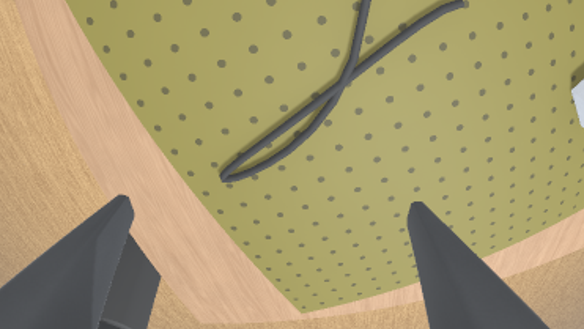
distance camera the point at column 397, row 192
A rough figure will do. Answer: 28 centimetres
distance camera the point at column 164, row 246
A rough figure will do. Answer: 31 centimetres
distance camera the point at column 293, row 77
A rough figure will do. Answer: 22 centimetres
